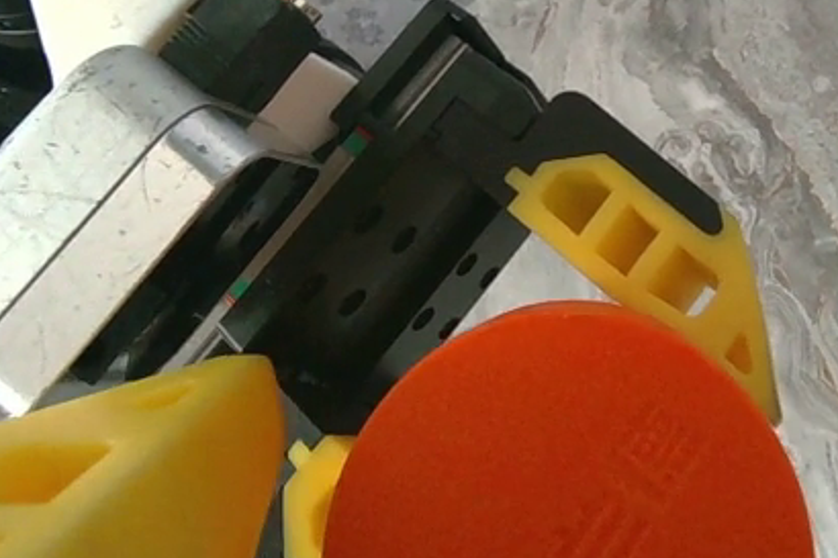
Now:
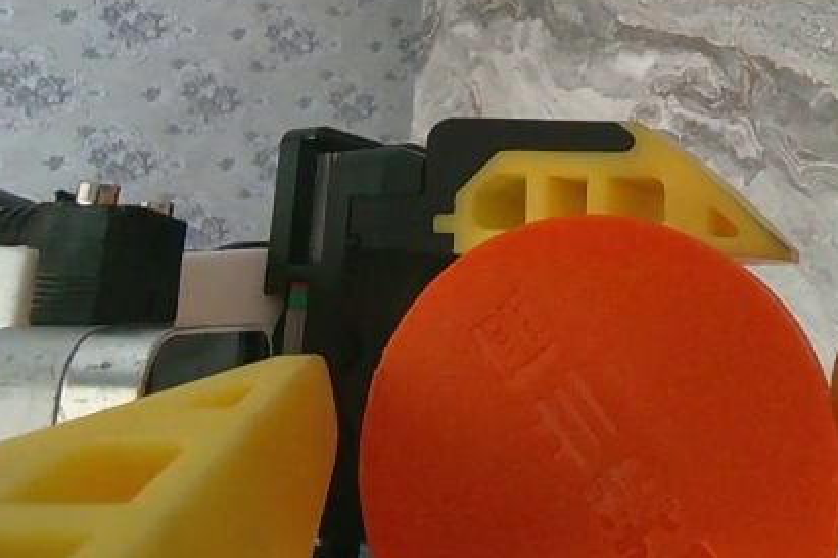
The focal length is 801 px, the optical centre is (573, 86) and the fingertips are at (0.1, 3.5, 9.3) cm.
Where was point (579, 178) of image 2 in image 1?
[653, 226]
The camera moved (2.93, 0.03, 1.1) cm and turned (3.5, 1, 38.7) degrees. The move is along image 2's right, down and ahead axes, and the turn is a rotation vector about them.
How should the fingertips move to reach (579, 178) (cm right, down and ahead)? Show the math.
Match in image 1: (653, 226)
Lens distortion: small
With the camera's turn undone = (653, 226) rotated by (-3.5, -1, -38.7) degrees = (727, 196)
Shift in x = 727 − 579 = 148 px
Pixels from centre = 727 − 573 = 154 px
Depth = (focal length × move right − pixels from centre × move ahead) / shift = (801 × 2.93 − 154 × 1.1) / 148 = (2346.93 − 169.4) / 148 = 2177.53 / 148 = 14.7 cm
Right of the camera = (x − centre x) × depth / focal length = (579 − 573) × 14.7 / 801 = 0.1 cm
Down from the camera = (y − centre y) × depth / focal length = (178 − 86) × 14.7 / 801 = 1.7 cm
From the fingertips = (right, down, depth) − fingertips = (0.1, 1.7, 14.7) − (0.1, 3.5, 9.3) = (0.0, -1.8, 5.4) cm
Between the fingers? no
